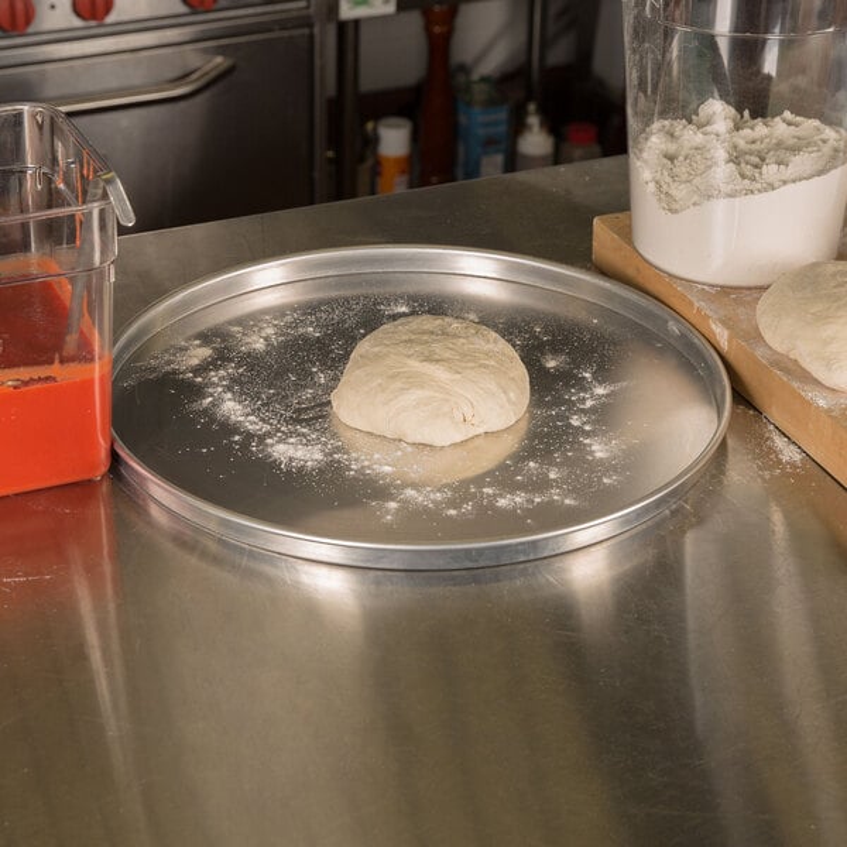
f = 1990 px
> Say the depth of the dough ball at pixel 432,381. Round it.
130 cm
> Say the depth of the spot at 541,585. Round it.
117 cm
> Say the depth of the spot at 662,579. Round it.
118 cm
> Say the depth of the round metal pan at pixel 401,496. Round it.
123 cm
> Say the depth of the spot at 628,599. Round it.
116 cm
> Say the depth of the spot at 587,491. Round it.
123 cm
